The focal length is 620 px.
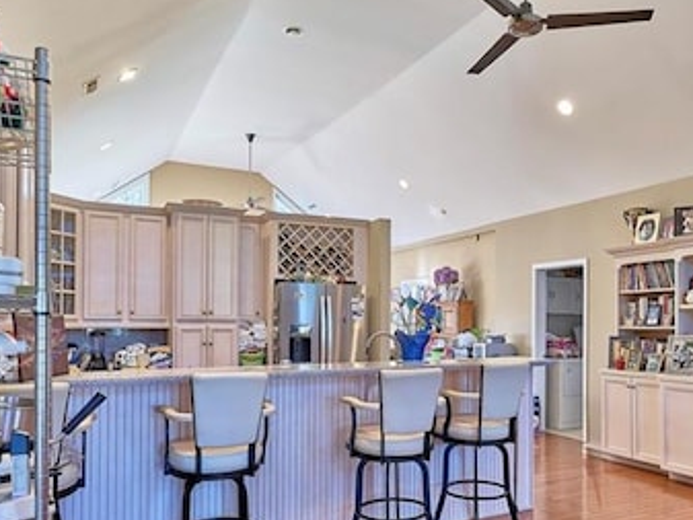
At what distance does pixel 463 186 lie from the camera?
801 cm

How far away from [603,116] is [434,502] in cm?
380

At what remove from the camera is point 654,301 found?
5.72 m

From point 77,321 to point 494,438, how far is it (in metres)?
3.96

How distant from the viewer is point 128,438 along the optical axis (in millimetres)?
3163

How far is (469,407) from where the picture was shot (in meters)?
3.98

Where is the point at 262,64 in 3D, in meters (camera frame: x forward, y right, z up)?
(6.43, -0.78, 1.87)

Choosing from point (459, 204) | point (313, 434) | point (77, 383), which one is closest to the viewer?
point (77, 383)

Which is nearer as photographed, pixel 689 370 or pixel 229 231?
pixel 689 370

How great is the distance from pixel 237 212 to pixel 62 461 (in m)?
4.01

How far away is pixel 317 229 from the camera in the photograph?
22.3ft

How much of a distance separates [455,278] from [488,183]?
5.93 feet

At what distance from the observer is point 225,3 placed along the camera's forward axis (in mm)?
4524

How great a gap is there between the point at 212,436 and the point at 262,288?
3888 mm

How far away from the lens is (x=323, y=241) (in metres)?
6.83

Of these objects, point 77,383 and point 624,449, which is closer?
point 77,383

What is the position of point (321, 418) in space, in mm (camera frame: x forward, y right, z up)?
(3614, -134, -937)

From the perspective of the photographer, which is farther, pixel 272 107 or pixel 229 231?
pixel 272 107

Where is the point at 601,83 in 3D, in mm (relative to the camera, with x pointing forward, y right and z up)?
(5303, 2199, 1501)

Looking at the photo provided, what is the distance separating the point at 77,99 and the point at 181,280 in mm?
2034

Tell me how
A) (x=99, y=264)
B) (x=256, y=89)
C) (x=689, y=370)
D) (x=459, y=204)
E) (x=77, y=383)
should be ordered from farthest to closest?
(x=459, y=204) > (x=256, y=89) > (x=99, y=264) > (x=689, y=370) > (x=77, y=383)

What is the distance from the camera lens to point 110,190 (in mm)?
9642

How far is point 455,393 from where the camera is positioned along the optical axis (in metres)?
3.72
